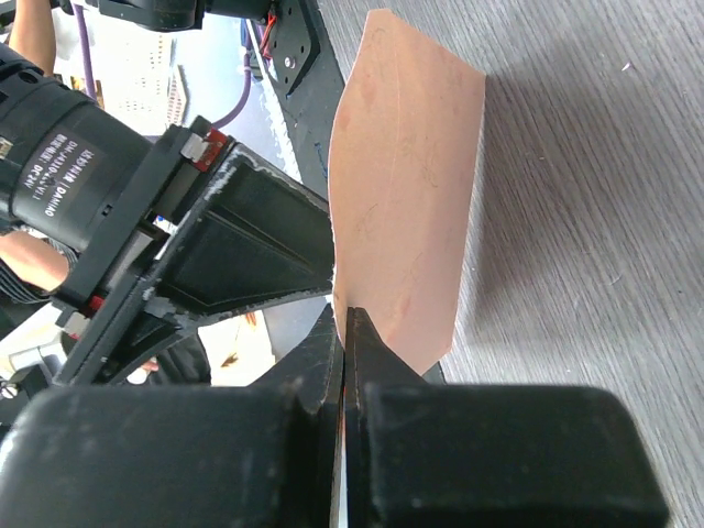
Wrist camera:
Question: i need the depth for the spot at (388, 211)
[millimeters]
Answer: 156 mm.

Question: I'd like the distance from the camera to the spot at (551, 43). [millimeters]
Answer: 196 mm.

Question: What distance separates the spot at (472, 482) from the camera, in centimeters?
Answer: 3.0 cm.

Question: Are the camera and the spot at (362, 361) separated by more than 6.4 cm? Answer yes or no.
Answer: Yes.

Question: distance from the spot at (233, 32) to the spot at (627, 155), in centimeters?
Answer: 47.7 cm.

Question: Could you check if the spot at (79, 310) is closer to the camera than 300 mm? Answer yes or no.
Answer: Yes.

